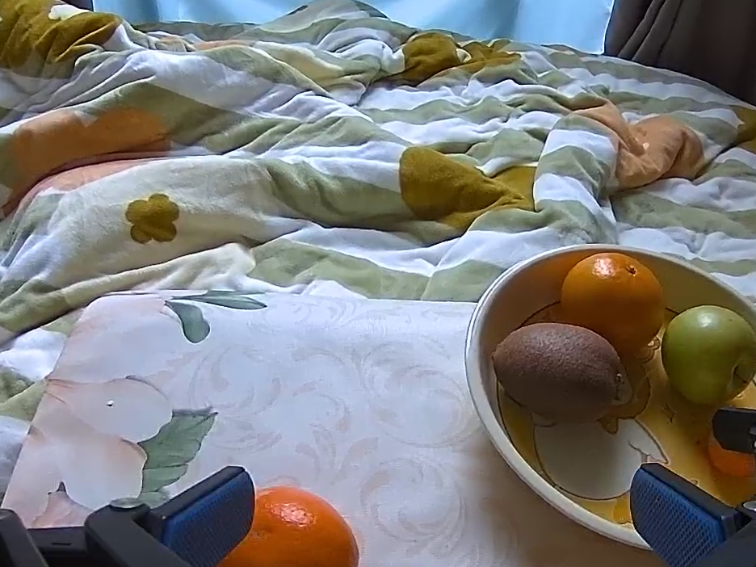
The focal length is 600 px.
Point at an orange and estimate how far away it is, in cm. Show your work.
Position in the image: (613, 297)
Edges: (567, 272), (661, 326)
Size in the image = sqrt((661 - 567)^2 + (326 - 272)^2) = 108 px
Real size ≈ 5.8 cm
Distance from the camera = focal length * real size / size in the image = 600 * 5.8 / 108 = 32.2 cm
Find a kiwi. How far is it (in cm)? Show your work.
Position in the image: (564, 374)
Edges: (495, 372), (623, 372)
Size in the image = 623 - 495 = 128 px
Real size ≈ 6.1 cm
Distance from the camera = focal length * real size / size in the image = 600 * 6.1 / 128 = 28.6 cm
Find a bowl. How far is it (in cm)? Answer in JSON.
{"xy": [577, 468], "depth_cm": 27.9}
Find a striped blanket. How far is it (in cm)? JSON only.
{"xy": [75, 158], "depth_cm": 68.3}
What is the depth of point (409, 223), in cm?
69.8
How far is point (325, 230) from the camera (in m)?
0.68
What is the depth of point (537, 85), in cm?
99.1
